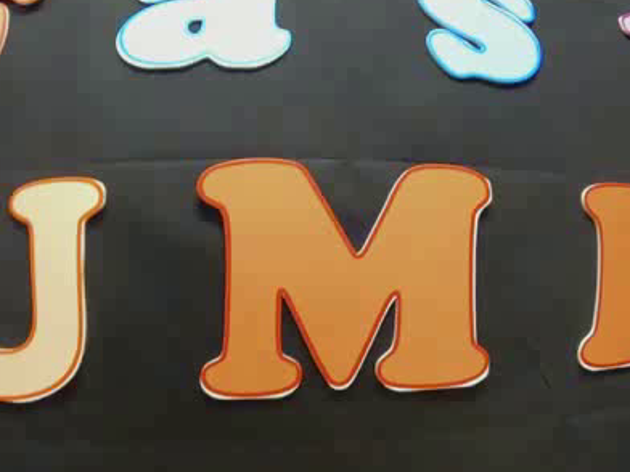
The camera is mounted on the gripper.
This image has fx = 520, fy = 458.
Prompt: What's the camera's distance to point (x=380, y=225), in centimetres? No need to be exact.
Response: 57

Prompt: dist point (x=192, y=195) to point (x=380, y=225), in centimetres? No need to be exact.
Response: 21

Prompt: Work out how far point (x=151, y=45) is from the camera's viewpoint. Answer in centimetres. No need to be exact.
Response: 59

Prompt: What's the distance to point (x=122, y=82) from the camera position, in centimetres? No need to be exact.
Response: 58

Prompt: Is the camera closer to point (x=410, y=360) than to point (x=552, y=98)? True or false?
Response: true

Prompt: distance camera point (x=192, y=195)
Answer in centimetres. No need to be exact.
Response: 55

